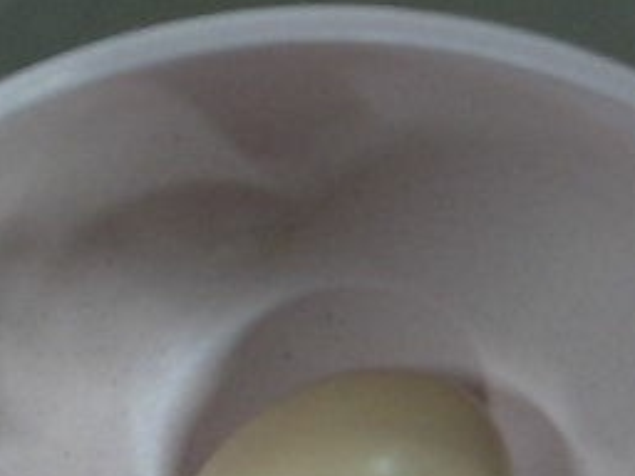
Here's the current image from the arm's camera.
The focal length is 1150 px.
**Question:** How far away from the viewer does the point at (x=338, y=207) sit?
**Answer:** Maybe 18.0 centimeters.

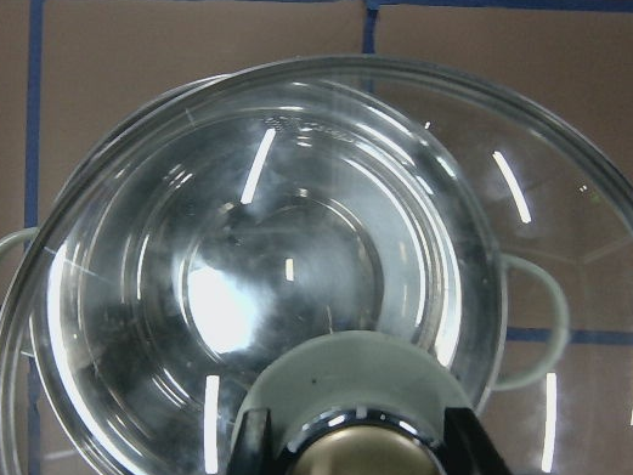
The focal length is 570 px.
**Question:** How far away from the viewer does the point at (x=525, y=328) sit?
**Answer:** Maybe 41.0 centimeters.

